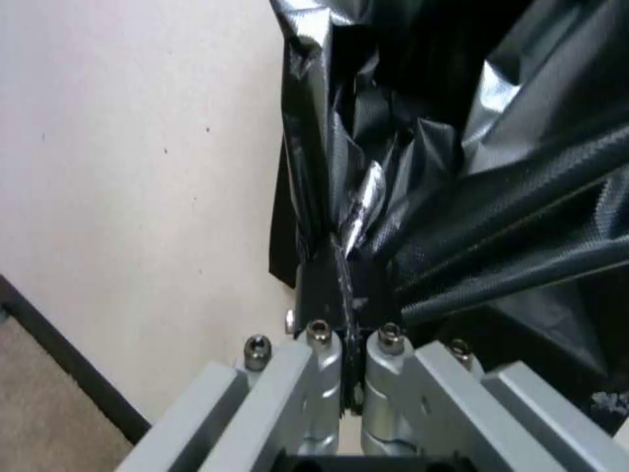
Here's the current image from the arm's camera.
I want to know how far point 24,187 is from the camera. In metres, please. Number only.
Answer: 0.527
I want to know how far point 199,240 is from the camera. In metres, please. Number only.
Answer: 0.354
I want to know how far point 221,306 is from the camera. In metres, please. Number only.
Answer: 0.368
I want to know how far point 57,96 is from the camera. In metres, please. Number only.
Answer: 0.407
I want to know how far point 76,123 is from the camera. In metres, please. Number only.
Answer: 0.406
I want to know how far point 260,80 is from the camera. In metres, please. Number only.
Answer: 0.260
